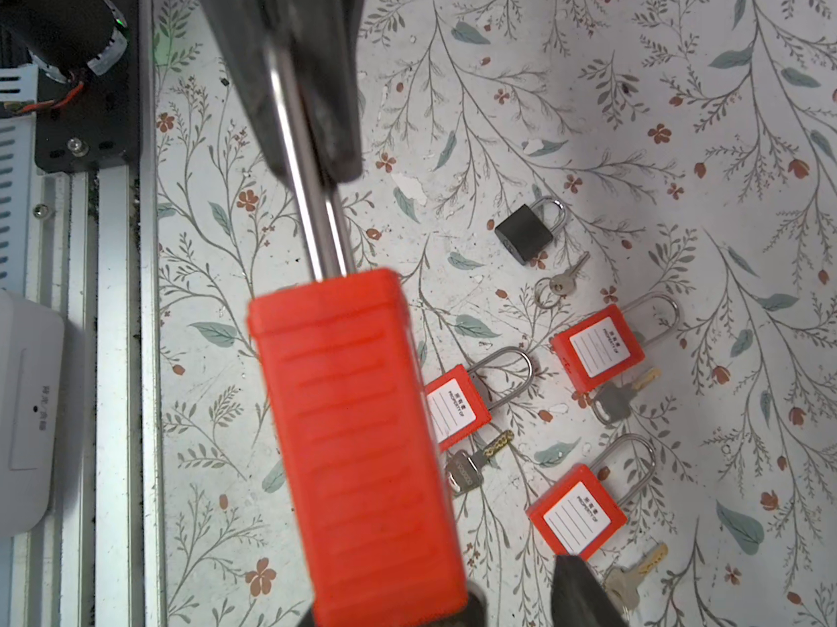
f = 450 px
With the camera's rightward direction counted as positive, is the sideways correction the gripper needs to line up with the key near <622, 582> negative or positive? Positive.
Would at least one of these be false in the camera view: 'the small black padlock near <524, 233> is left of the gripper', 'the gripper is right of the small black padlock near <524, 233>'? Yes.
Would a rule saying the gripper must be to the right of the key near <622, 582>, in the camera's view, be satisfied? No.
